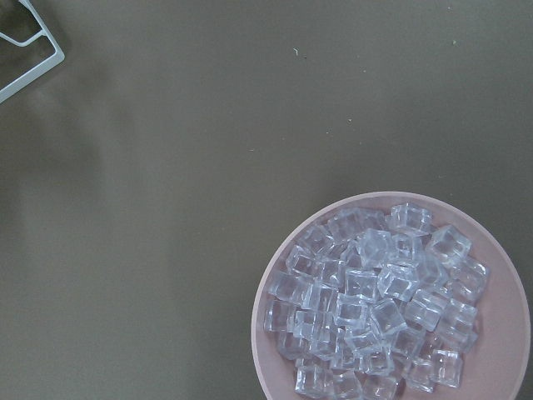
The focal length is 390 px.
Is the ice seen at (410, 220)'s width bigger than 1.9 centimeters? yes
distance camera the ice seen at (410, 220) 29.5 centimeters
